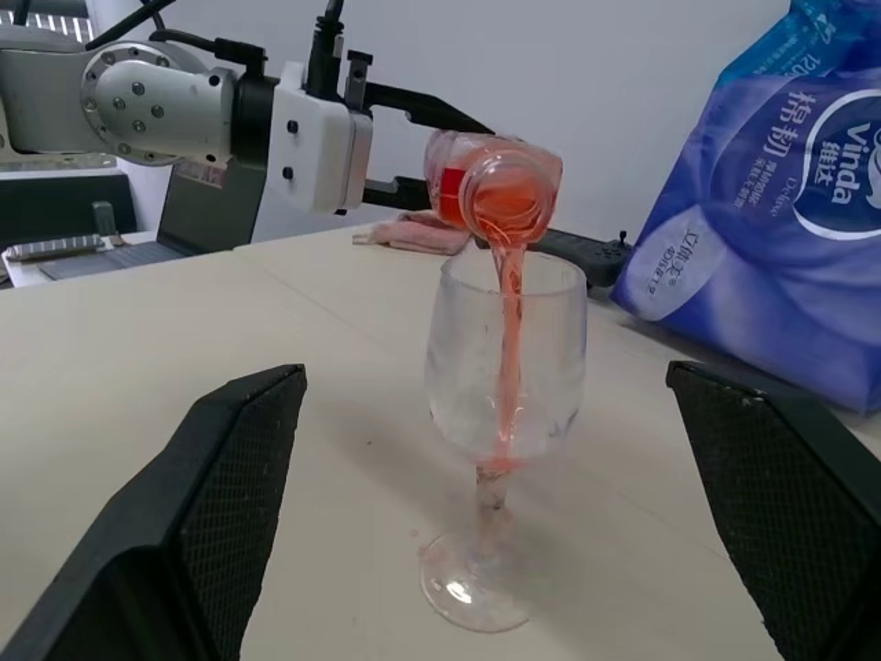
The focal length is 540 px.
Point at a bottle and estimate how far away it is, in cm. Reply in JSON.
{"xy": [493, 186], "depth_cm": 23.2}
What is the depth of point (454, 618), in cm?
26.6
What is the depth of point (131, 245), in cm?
110.0
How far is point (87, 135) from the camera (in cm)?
26.8
